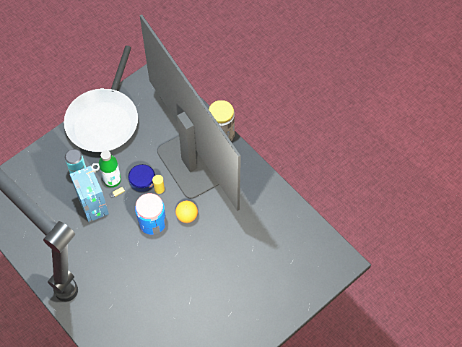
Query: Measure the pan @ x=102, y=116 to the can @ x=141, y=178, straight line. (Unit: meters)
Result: About 0.29 metres
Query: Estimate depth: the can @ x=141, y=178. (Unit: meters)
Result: About 2.68 metres
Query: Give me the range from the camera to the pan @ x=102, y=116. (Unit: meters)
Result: About 2.82 metres
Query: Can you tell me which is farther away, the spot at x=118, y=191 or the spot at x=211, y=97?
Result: The spot at x=211, y=97
